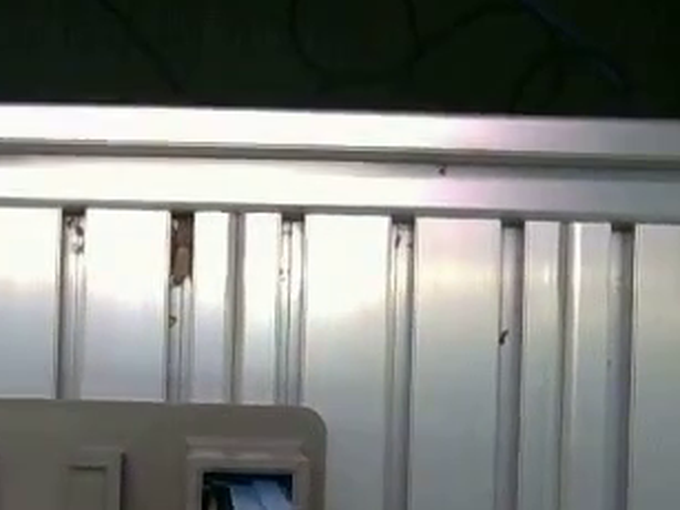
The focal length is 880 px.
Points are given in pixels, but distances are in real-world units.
point-to-point distance the point at [650, 134]–the point at [331, 395]	14.9 cm.
the point at [204, 307] z-depth	31.6 cm.
the point at [650, 134] range from camera	34.1 cm.
the point at [213, 298] / the point at [204, 307] distance	0.5 cm.
the point at [147, 231] camera range	31.7 cm.
